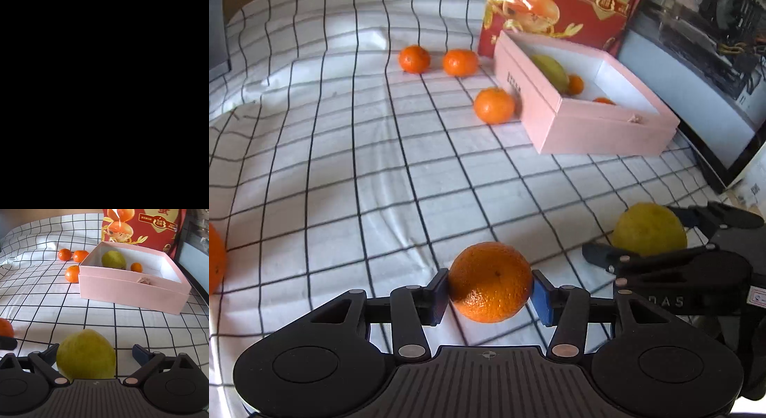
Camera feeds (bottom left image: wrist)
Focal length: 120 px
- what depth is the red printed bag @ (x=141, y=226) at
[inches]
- Roughly 10.5 in.
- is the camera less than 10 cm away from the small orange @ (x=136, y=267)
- No.
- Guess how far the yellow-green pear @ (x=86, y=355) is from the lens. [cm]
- Roughly 8.8 cm.
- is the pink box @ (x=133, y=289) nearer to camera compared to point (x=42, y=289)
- Yes.
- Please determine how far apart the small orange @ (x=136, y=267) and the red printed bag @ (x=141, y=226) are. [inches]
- Roughly 5.3 in.
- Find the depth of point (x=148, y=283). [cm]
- Roughly 18.0 cm.
